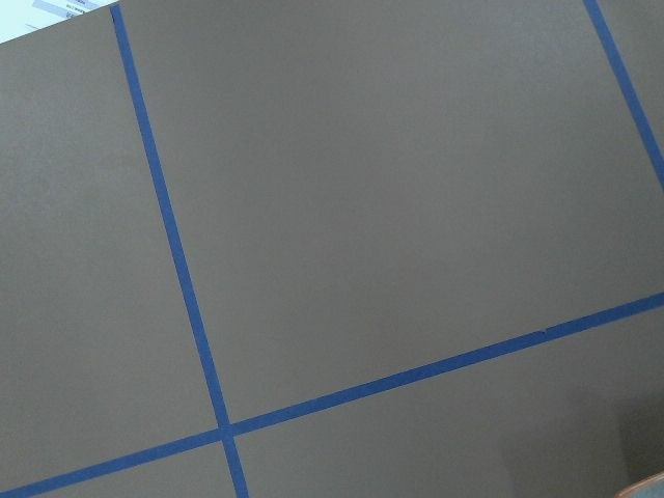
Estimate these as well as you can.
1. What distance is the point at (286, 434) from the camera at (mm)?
395 millimetres
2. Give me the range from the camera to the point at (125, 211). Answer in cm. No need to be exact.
43 centimetres
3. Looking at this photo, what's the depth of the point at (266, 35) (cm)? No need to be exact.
43 centimetres
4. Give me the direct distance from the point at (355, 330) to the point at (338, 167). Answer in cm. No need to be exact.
14 centimetres
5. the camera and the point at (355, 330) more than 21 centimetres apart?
yes
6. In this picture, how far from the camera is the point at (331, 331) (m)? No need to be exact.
0.40 metres
